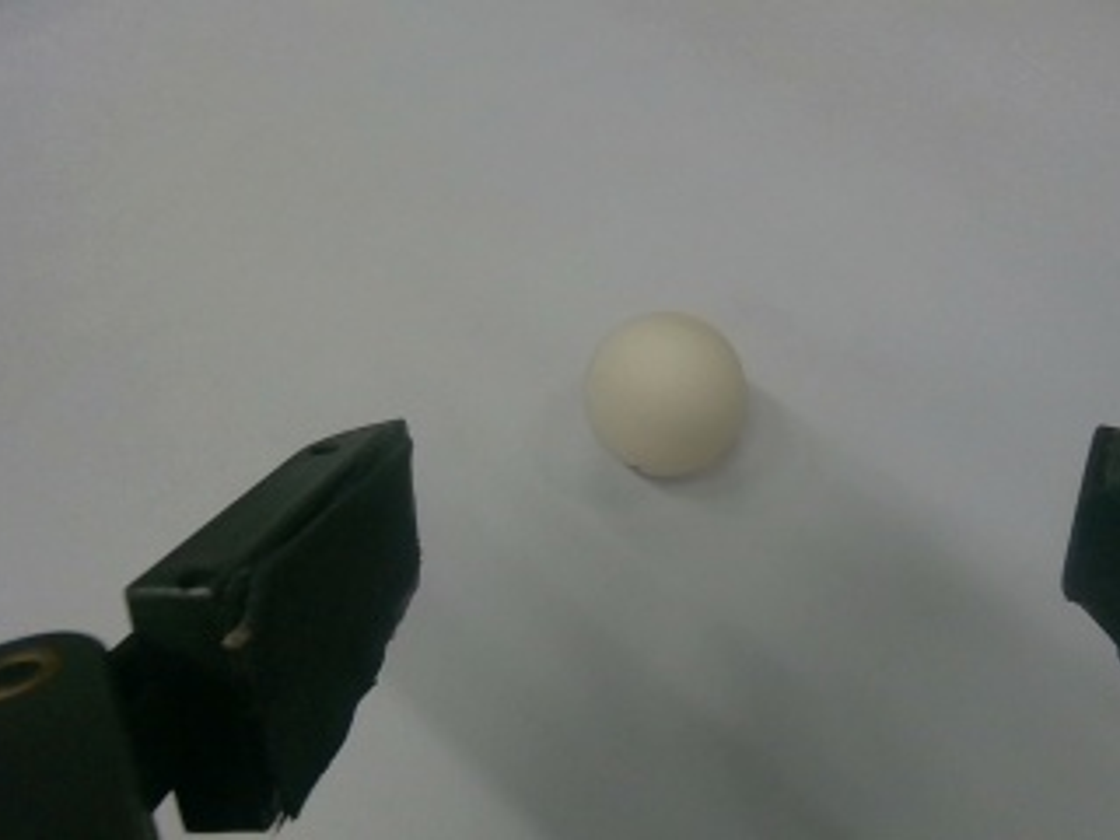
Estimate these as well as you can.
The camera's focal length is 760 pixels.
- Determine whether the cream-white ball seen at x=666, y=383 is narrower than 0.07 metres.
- Yes
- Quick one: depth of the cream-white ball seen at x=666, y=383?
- The camera is separated from the cream-white ball seen at x=666, y=383 by 17.5 centimetres.
